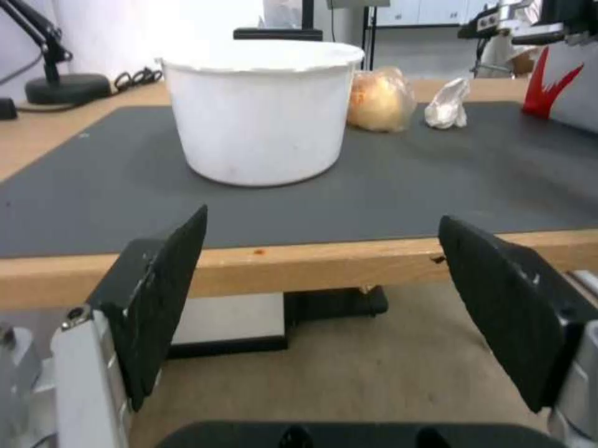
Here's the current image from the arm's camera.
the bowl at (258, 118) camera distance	27.5 cm
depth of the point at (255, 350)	115.8 cm
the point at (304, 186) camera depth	31.9 cm
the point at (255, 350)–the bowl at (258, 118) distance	99.1 cm
